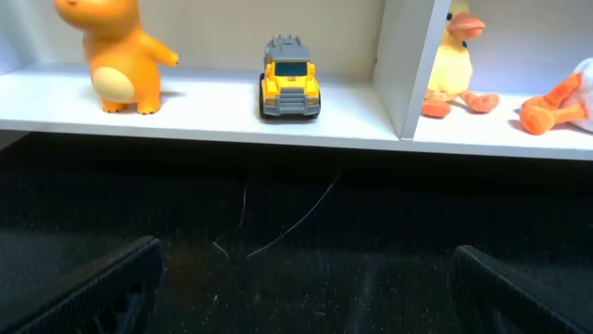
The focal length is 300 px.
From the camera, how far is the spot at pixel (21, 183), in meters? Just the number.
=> 0.36
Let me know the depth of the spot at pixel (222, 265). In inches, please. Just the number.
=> 11
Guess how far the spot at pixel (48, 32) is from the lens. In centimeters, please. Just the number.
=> 45
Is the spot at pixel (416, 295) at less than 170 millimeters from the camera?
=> No
